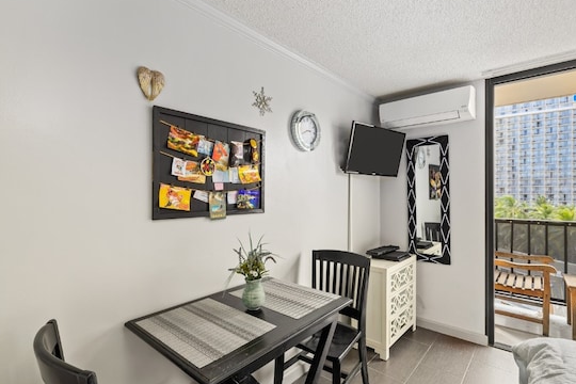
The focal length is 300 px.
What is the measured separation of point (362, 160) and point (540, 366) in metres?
1.92

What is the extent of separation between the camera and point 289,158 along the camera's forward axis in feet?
7.44

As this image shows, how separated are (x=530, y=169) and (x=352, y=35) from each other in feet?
9.11

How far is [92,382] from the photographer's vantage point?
0.71 m

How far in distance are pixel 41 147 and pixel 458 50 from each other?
2.56m

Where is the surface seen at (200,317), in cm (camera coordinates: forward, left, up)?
(145, 42, -61)

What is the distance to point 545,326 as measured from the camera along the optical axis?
265 cm

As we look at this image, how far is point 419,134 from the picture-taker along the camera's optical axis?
310 centimetres

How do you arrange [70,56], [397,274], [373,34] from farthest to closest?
[397,274] > [373,34] > [70,56]

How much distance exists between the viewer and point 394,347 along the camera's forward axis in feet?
8.72

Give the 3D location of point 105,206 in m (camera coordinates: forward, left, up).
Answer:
(1.37, 0.80, -0.07)

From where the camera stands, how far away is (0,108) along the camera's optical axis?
1140 mm

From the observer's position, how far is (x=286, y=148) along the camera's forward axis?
2242 mm

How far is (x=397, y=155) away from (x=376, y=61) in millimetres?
1026

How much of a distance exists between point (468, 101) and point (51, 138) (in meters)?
2.89

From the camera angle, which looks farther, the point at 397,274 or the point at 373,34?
the point at 397,274

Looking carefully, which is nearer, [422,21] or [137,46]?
[137,46]

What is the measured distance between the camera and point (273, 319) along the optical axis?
142 centimetres

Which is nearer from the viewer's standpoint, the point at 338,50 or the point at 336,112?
the point at 338,50

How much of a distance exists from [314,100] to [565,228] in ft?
10.5

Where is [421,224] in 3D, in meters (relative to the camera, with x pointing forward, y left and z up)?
(3.07, -1.43, -0.35)

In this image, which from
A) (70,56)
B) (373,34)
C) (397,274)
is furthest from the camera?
(397,274)

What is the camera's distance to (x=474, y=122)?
2721 millimetres
